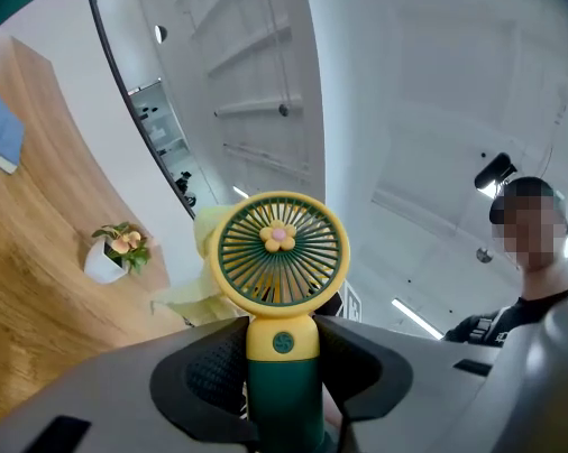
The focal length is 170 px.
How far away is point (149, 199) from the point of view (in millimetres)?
691

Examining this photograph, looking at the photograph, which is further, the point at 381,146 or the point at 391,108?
the point at 381,146

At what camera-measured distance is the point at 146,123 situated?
3869mm

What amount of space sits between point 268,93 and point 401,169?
292.6 cm

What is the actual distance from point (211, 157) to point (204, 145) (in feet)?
1.683

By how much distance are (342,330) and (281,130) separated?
4.022 metres

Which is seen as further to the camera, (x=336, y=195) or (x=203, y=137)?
(x=203, y=137)

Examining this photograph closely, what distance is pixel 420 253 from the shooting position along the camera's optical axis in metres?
2.554

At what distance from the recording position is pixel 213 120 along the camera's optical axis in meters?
4.827

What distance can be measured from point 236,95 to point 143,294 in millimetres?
4977

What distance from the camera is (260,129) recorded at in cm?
391.0

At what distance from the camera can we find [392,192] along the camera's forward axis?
2475 millimetres

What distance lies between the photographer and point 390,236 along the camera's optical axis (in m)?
2.928

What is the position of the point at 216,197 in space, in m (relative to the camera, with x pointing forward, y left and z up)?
(6.398, 2.664, 1.149)

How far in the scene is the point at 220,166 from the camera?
591.3 cm

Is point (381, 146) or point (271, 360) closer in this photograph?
point (271, 360)

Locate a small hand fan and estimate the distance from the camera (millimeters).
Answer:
(280, 265), 93 millimeters

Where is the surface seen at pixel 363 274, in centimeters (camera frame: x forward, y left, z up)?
(405.9, -204.0, -121.0)
